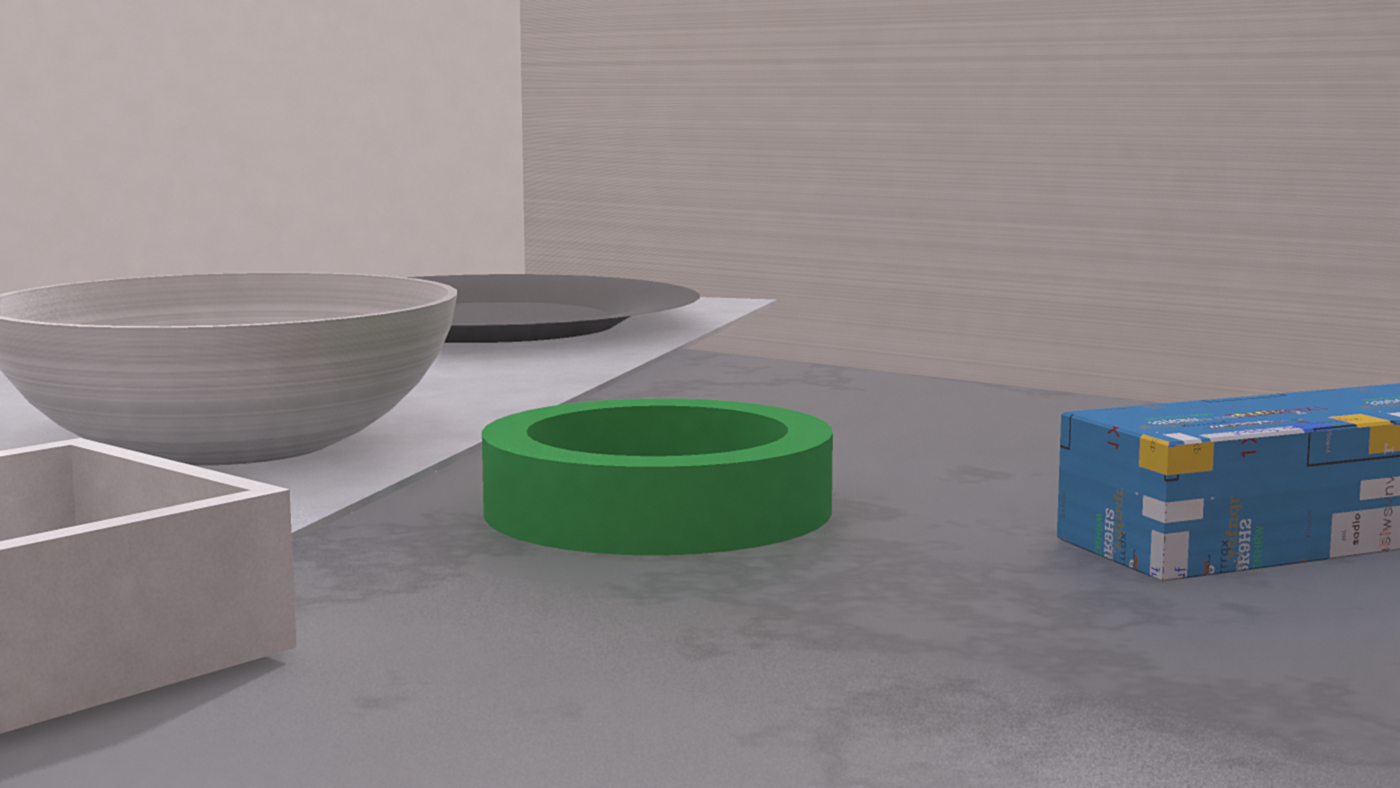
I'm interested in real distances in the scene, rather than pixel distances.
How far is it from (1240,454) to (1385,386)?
0.318 feet

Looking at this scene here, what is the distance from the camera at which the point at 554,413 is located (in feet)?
1.734

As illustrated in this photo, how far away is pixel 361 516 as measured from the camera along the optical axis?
1.642 feet

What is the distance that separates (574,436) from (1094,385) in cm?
53.6

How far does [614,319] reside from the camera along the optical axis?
33.31 inches

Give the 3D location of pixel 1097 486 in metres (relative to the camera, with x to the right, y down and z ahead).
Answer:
(0.104, 0.024, 0.455)

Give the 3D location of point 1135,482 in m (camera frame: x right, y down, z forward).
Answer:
(0.110, 0.022, 0.440)

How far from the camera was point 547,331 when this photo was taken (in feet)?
2.700

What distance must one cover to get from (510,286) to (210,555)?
617 mm

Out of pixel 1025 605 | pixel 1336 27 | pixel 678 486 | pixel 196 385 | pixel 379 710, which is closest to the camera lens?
pixel 379 710

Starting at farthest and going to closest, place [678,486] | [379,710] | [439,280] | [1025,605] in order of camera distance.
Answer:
[439,280] → [678,486] → [1025,605] → [379,710]

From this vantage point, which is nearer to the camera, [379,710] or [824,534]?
[379,710]

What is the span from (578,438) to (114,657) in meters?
0.211

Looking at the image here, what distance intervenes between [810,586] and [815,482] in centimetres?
5.7

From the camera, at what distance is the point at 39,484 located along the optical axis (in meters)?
0.411

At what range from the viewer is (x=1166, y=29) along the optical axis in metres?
0.943

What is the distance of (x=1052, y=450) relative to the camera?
23.25 inches

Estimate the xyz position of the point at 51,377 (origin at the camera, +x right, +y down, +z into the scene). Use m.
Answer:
(-0.195, -0.005, 0.522)

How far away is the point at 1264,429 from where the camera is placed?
44.3cm

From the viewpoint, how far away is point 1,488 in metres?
0.404

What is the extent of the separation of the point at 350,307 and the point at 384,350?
0.113 meters
